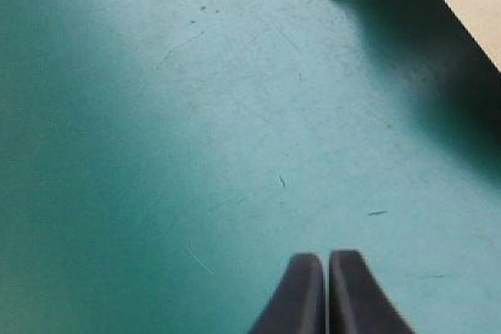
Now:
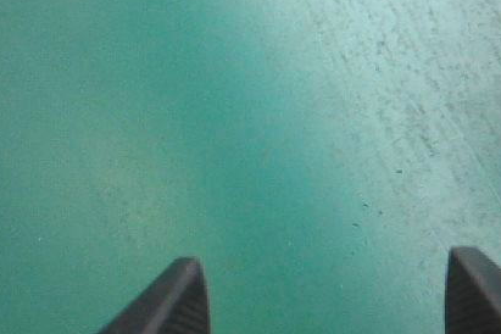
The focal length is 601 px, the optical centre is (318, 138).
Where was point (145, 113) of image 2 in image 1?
out of view
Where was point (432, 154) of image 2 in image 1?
out of view
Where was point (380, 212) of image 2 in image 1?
[217, 10]
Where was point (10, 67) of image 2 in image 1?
out of view
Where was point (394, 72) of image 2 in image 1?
out of view
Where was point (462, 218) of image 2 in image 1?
[291, 4]
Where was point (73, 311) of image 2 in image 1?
out of view
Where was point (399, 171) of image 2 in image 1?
out of view
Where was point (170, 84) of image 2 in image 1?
out of view
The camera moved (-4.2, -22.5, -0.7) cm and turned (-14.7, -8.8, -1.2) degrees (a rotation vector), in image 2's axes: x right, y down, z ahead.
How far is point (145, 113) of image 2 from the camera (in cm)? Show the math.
In image 1: out of view, so can't triangulate
Depth ≈ 44.1 cm
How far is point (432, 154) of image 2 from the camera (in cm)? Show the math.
In image 1: out of view, so can't triangulate
Depth ≈ 37.3 cm
